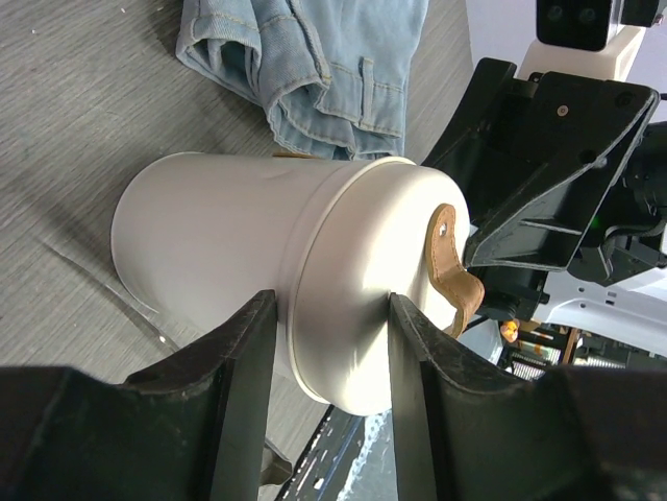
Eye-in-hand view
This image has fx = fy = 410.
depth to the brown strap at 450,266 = 16 centimetres
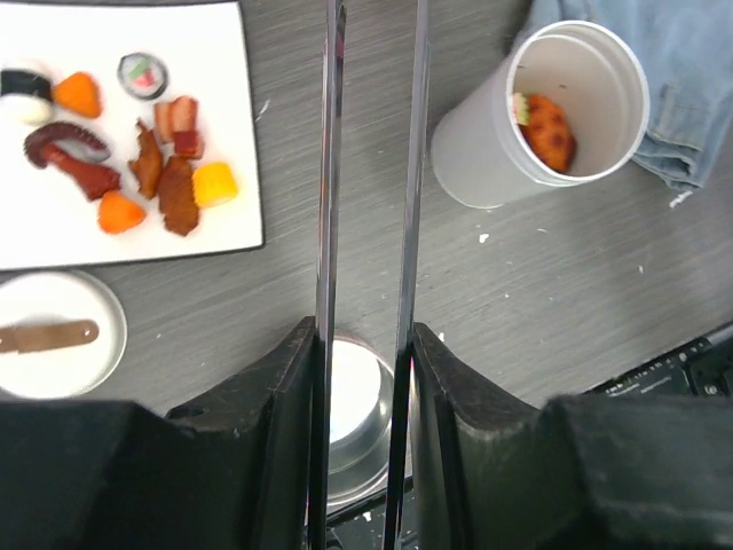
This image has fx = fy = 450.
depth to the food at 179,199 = 37 centimetres
